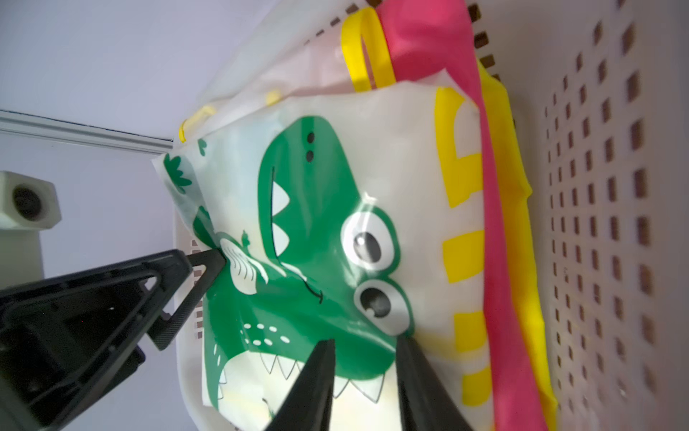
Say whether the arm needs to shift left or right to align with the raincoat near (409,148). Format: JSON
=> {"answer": "right"}
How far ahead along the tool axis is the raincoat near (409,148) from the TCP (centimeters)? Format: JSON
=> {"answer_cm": 1.8}
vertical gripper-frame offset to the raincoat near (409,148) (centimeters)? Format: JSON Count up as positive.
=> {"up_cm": 7.1}
